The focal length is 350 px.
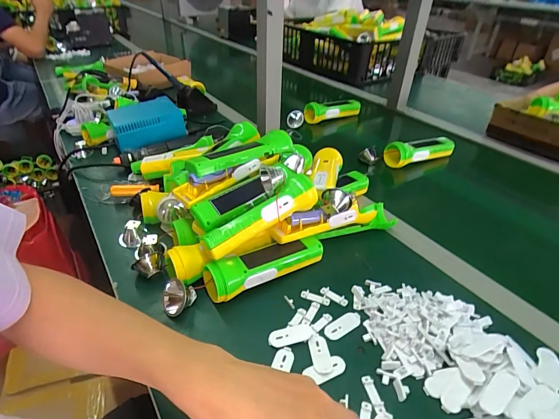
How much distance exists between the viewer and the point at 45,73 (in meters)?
1.35

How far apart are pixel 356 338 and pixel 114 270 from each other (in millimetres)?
339

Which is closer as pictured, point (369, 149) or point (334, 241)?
point (334, 241)

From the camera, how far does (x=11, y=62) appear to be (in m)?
1.87

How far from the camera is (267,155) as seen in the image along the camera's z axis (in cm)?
51.8

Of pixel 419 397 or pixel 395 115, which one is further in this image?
pixel 395 115

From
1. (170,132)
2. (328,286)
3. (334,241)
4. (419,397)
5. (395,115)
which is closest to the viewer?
(419,397)

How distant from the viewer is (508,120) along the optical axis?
0.86m

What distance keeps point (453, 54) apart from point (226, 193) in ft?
7.51

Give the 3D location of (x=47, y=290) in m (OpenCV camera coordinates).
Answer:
(-0.221, 0.077, 0.321)

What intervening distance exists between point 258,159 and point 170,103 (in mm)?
387

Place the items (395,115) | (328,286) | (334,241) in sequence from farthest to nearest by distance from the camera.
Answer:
(395,115), (334,241), (328,286)

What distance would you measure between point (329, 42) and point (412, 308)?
1210 millimetres

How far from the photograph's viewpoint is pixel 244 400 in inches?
9.55

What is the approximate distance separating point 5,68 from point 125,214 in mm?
1953

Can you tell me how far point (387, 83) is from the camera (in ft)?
4.52

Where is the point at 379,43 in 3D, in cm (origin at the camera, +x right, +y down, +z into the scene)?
(35.2, -59.3, 126.4)

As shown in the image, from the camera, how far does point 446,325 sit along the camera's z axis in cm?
40.7

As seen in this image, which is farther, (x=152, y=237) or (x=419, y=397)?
(x=152, y=237)

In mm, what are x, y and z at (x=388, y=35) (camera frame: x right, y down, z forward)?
(429, -688, 1401)

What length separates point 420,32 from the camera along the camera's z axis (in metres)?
0.95

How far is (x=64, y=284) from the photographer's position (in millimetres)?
332

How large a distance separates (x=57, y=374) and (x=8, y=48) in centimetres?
199.0
